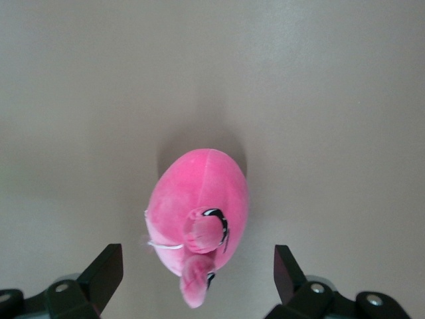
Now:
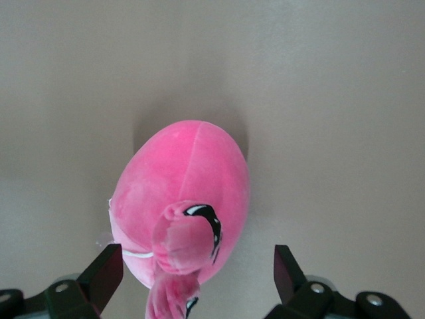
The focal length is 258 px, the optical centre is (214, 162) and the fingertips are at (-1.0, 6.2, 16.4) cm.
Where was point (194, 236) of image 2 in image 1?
[210, 227]
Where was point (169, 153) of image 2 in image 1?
[188, 175]
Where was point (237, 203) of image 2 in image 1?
[239, 207]
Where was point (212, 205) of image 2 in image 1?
[221, 209]
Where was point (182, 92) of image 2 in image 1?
[193, 126]
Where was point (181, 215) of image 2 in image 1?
[201, 216]
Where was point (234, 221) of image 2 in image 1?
[237, 221]
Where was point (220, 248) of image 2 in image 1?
[228, 240]
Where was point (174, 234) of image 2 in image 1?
[197, 227]
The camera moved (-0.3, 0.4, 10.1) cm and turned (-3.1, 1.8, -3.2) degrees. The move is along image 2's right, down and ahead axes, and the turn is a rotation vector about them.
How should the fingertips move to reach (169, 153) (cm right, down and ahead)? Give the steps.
Same point in image 1: (188, 175)
Lens distortion: small
With the camera's turn undone = (188, 175) rotated by (3.1, -1.8, 3.2) degrees = (180, 159)
Disparity in x = 180 - 169 = 11 px
Pixels from centre = 180 - 214 = -34 px
Depth = (focal length * move right - pixels from centre * move ahead) / disparity = (258 * (-0.3) - (-34) * 10.1) / 11 = (-77.4 - (-343.4)) / 11 = 266 / 11 = 24.2 cm
Right of the camera = (x - centre x) * depth / focal length = (169 - 214) * 24.2 / 258 = -4.2 cm
Down from the camera = (y - centre y) * depth / focal length = (153 - 162) * 24.2 / 258 = -0.8 cm
From the fingertips = (right, down, depth) - fingertips = (-4.2, -0.8, 24.2) - (-1.0, 6.2, 16.4) = (-3.2, -7.0, 7.8) cm
Between the fingers? no
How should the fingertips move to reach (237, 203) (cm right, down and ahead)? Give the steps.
Same point in image 1: (239, 207)
Lens distortion: small
With the camera's turn undone = (239, 207) rotated by (3.1, -1.8, 3.2) degrees = (229, 194)
Disparity in y = 194 - 203 = -9 px, too small to triangulate
Depth by eye: about 24.9 cm
Right of the camera = (x - centre x) * depth / focal length = (237 - 214) * 24.9 / 258 = 2.2 cm
Down from the camera = (y - centre y) * depth / focal length = (203 - 162) * 24.9 / 258 = 4.0 cm
From the fingertips = (right, down, depth) - fingertips = (2.2, 4.0, 24.9) - (-1.0, 6.2, 16.4) = (3.2, -2.2, 8.5) cm
Between the fingers? no
